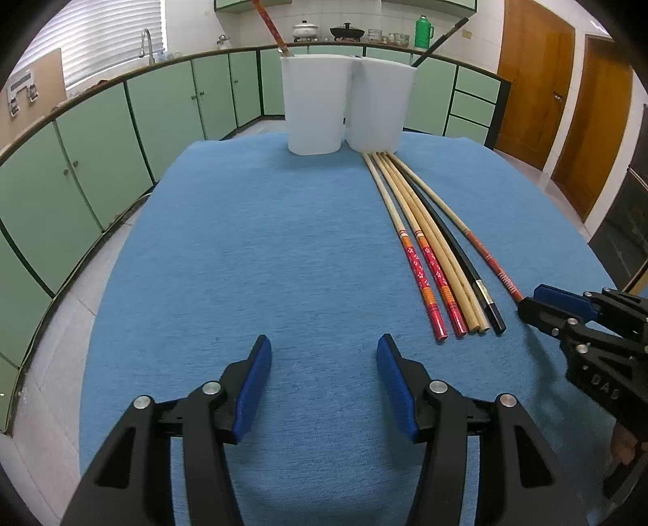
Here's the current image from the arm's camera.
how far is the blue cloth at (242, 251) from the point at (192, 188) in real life 12.6 cm.
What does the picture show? A fisheye view of a kitchen where black grippers with blue pads reach over a blue-covered table holding a bunch of chopsticks and two white cups.
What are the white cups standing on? The white cups are standing on the blue-covered table.
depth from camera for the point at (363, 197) 21.3 cm.
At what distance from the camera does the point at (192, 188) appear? 22.7 cm.
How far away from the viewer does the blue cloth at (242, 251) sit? 16.8 cm.
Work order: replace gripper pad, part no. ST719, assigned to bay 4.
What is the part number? The part number is ST719.
